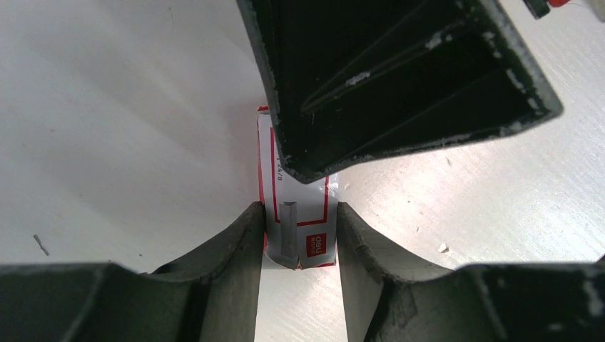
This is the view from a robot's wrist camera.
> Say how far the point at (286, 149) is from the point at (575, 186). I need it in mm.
155
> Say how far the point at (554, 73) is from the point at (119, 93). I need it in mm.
204
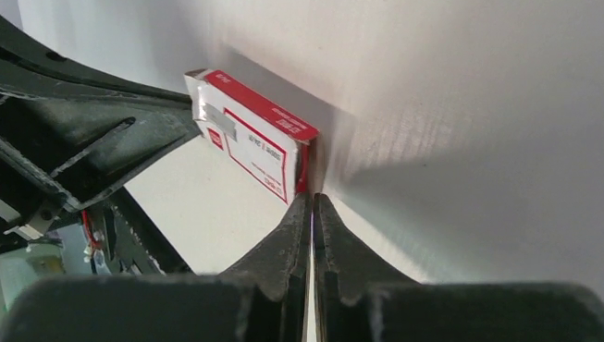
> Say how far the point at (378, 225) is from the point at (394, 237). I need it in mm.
7
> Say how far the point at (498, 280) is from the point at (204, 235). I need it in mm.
193
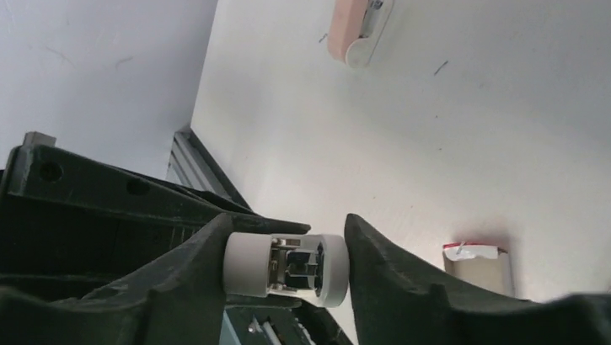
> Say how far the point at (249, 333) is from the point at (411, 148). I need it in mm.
319
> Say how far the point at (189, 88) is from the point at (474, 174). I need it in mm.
595
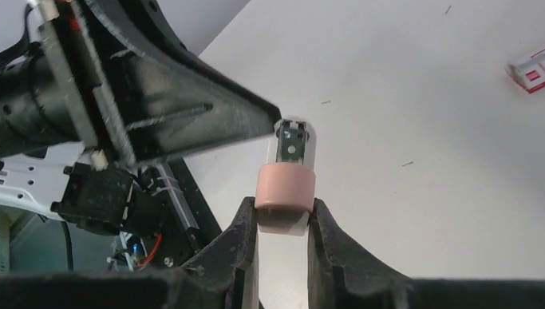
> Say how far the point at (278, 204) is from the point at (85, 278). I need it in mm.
85
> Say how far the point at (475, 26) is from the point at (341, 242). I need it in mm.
404
